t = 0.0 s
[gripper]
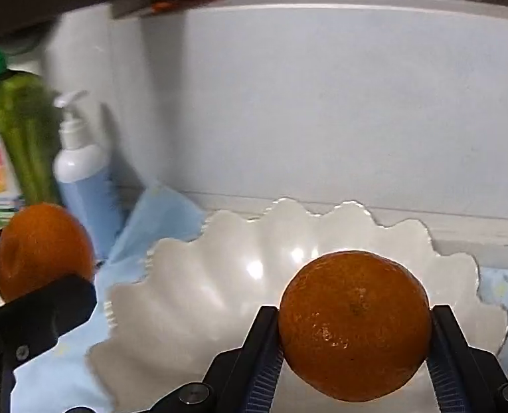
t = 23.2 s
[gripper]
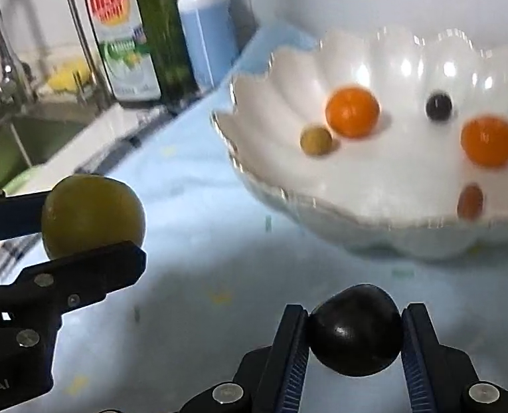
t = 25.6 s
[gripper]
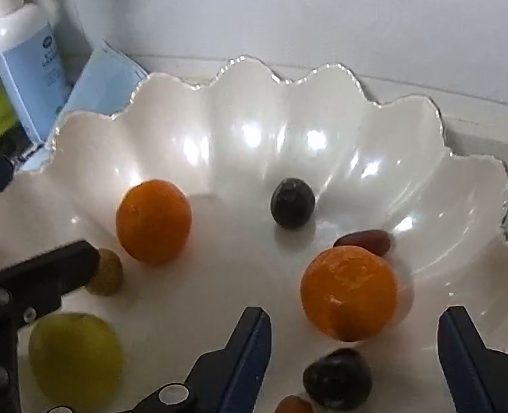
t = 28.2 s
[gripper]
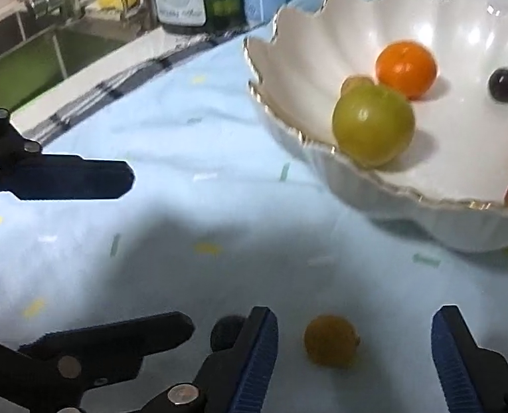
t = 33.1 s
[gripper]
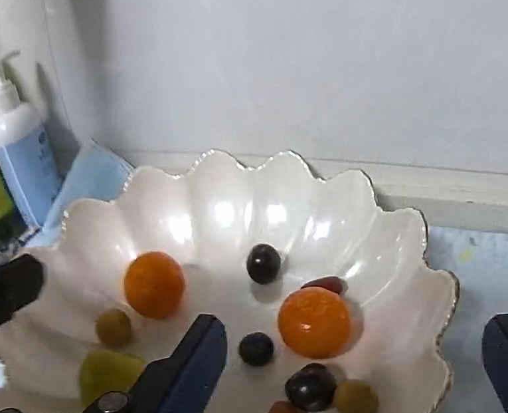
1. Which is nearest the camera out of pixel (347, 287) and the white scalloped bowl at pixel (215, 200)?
Pixel (347, 287).
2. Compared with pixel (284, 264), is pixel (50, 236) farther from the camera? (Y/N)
Y.
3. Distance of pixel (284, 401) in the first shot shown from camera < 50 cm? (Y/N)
Y.
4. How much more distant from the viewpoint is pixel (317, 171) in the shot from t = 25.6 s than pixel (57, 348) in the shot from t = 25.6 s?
Approximately 8.8 cm.
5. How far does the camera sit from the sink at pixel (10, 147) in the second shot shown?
Approximately 70.9 cm.
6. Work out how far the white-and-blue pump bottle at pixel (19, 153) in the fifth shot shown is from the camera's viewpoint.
Approximately 34.7 cm.
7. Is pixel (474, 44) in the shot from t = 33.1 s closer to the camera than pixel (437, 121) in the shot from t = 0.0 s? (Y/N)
Y.
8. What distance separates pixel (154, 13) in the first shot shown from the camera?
Approximately 34.8 cm.
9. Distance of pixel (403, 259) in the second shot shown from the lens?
Approximately 24.0 cm.
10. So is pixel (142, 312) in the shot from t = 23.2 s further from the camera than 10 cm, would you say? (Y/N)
Y.
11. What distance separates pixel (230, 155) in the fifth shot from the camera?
Approximately 33.6 cm.
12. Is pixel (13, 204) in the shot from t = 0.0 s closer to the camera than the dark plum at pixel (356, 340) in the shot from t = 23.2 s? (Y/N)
N.
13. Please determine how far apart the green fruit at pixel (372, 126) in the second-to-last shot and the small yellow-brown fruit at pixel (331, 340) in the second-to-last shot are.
Approximately 11.4 cm.
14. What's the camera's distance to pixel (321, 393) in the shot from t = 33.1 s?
Approximately 19.9 cm.
